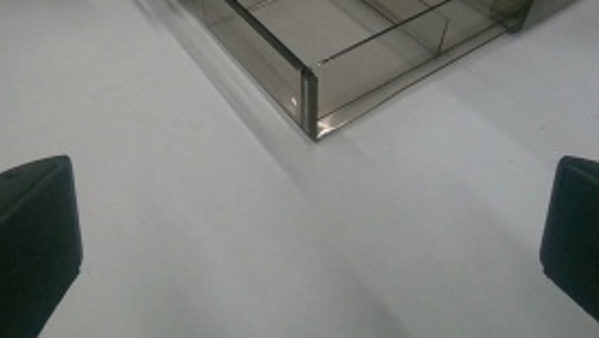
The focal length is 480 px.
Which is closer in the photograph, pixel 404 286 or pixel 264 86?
pixel 404 286

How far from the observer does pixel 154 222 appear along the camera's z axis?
0.483 feet

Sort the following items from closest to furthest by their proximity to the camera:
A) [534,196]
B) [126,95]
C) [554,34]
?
[534,196], [126,95], [554,34]

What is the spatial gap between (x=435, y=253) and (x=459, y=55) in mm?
90

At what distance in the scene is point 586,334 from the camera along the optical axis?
0.13m

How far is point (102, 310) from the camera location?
0.13 metres

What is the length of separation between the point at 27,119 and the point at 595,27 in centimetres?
23.6

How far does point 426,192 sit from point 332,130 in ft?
0.13

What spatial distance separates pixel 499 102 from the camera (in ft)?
0.60

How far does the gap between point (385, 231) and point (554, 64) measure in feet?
0.35

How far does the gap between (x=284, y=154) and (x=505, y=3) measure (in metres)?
0.11

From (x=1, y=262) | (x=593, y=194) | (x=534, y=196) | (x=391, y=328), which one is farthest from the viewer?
(x=534, y=196)

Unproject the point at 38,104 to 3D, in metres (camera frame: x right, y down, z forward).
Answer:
(-0.101, -0.025, 0.175)

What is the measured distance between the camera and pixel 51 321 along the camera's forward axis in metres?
0.13

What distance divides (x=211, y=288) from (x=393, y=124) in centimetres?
8.7

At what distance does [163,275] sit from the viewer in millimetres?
137

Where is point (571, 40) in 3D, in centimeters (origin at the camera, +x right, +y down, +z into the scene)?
(11.3, -5.4, 20.6)

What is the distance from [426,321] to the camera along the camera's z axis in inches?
5.26

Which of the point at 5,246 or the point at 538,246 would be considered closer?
the point at 5,246

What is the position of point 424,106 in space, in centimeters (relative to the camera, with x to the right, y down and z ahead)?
(4.6, -2.3, 18.1)

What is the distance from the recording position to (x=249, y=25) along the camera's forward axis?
0.16 m

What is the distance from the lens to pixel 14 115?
171 millimetres

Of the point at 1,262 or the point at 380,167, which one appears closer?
the point at 1,262
